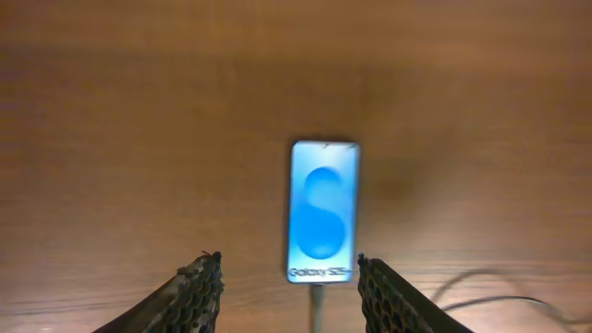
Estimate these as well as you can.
What's the depth of the spot at pixel (323, 252) in this frame? Measure in cm. -> About 33.1 centimeters.
camera to the spot at pixel (310, 135) distance pls
Measure in cm. -> Around 33.1 centimeters.
In this image, is the spot at pixel (271, 67) over 40 centimeters away from the camera? (yes/no) -> No
How far does the camera sit from the spot at pixel (357, 194)? Measure in cm. -> Approximately 34.4 centimeters.
What distance separates the spot at pixel (138, 97) from the camera? Measure in cm. -> 30.1 centimeters.
From the camera, how far is the spot at pixel (169, 104)? Measure in cm. -> 30.6 centimeters or so.
Tell me the distance from the viewpoint to the spot at pixel (277, 288). Measure in cm. -> Roughly 33.5 centimeters from the viewpoint.
